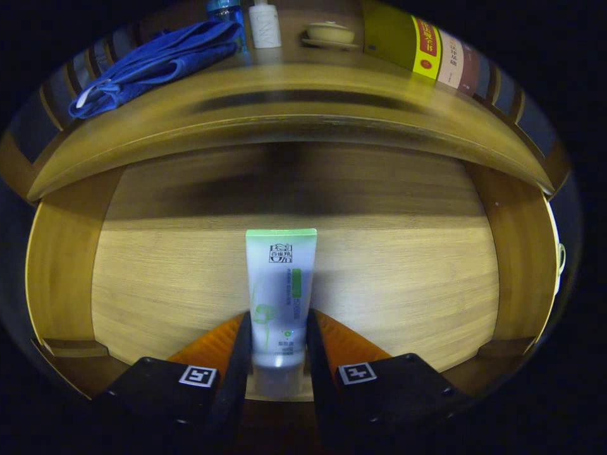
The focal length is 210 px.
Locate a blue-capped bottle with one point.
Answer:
[224, 9]

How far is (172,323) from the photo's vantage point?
13.9 centimetres

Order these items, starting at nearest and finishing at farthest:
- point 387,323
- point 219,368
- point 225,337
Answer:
point 219,368 < point 225,337 < point 387,323

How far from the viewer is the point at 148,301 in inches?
5.71

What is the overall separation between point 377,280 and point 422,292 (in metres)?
0.05

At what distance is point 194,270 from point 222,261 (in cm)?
2.9

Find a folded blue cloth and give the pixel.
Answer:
(153, 63)

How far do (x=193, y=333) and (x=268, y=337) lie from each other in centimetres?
8.1

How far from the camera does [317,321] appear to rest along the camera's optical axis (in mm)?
124

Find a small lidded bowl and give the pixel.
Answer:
[331,33]

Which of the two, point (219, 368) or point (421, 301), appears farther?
point (421, 301)

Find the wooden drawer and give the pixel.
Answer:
(59, 265)

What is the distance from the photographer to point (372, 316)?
0.15 m

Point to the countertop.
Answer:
(274, 95)

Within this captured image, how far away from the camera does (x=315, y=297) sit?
0.16 m

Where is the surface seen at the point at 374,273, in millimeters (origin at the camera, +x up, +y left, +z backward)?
(-44, -61, -165)

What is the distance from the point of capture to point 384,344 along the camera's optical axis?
140 millimetres

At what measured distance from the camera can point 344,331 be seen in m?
0.11

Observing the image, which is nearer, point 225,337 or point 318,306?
point 225,337

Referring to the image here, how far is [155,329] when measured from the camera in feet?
0.44

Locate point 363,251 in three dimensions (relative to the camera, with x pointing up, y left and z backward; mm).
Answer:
(-23, -52, -172)

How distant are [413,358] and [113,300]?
26.9cm

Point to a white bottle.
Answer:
(265,25)
